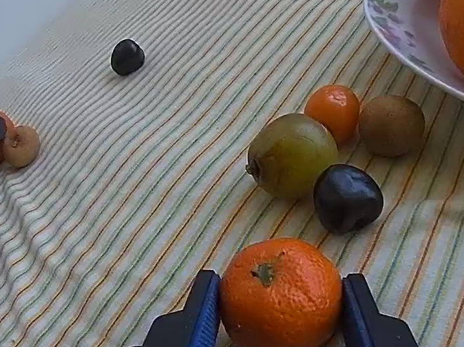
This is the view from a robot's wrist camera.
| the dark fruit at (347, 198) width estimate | 2 cm |
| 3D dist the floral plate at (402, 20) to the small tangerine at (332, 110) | 7 cm |
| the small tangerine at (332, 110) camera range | 16 cm |
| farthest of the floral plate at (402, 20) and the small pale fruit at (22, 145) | the small pale fruit |
